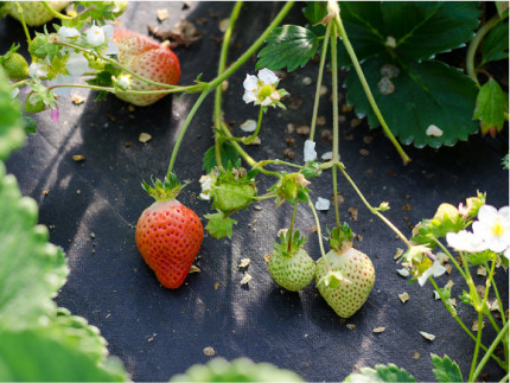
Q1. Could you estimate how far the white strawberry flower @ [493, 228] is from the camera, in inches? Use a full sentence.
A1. The white strawberry flower @ [493, 228] sits 16.1 in from the camera.

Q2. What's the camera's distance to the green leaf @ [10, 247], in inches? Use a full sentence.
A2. The distance between the lens and the green leaf @ [10, 247] is 12.5 in.

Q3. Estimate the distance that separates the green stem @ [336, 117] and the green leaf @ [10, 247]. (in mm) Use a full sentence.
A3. The green leaf @ [10, 247] lies at a distance from the green stem @ [336, 117] of about 201 mm.

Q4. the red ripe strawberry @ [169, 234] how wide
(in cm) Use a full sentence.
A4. Side to side, the width of the red ripe strawberry @ [169, 234] is about 3.4 cm.

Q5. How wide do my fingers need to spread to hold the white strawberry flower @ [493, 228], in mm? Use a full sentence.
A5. The real width of the white strawberry flower @ [493, 228] is roughly 21 mm.

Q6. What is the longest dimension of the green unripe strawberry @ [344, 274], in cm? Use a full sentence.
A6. Based on the photo, the length of the green unripe strawberry @ [344, 274] is estimated at 4.5 cm.

